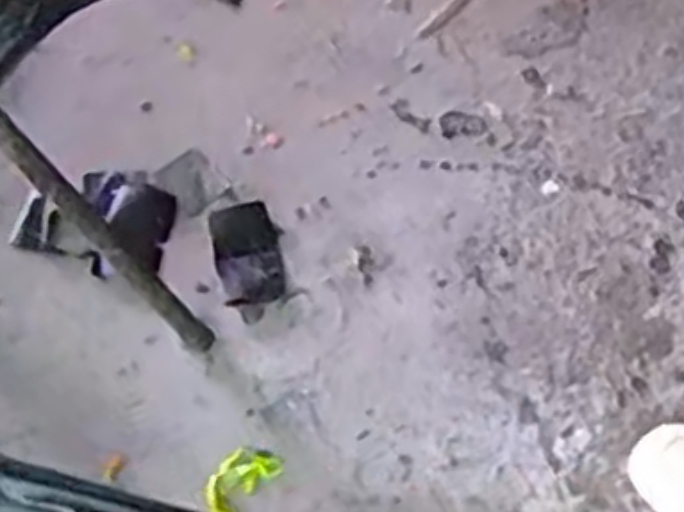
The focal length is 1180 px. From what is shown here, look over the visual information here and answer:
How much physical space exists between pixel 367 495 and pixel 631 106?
1.839 feet

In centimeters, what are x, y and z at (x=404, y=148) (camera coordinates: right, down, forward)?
(7.2, -12.3, 135.1)

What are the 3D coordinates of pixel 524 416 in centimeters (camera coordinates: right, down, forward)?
(18.8, 16.6, 120.9)

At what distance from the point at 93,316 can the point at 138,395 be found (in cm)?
11.6

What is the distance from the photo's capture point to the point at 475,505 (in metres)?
1.173

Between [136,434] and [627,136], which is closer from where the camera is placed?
[136,434]

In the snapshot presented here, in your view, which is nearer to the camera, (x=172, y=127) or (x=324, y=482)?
(x=324, y=482)

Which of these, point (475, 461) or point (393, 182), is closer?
point (475, 461)

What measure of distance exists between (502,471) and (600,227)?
30.3cm

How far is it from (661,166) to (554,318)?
0.233m

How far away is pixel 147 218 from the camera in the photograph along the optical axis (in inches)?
51.29

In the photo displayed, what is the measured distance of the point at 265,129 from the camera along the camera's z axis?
53.83 inches

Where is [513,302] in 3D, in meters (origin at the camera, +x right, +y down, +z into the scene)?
(0.185, 0.050, 1.266)

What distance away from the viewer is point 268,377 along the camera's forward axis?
1.233 metres

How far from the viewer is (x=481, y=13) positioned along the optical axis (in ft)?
4.689

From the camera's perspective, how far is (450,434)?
3.942 ft

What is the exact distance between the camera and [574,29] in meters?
1.422

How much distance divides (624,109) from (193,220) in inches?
20.32

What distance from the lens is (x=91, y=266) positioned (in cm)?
130.0

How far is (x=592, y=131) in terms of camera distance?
1363mm

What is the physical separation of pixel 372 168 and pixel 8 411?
47.7 centimetres
